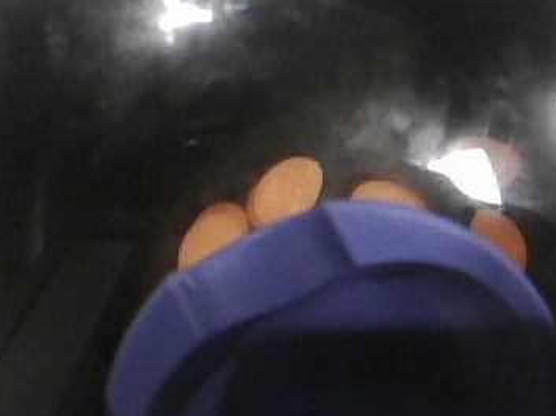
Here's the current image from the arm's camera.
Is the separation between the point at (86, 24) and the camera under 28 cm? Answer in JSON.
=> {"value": true}
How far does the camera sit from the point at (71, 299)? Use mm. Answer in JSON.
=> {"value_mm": 97}
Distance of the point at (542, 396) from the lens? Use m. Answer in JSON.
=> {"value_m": 0.093}
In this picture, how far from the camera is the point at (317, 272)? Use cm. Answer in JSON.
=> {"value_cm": 8.7}
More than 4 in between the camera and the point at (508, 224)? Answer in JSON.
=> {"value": true}
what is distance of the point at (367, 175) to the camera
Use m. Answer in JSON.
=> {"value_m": 0.211}
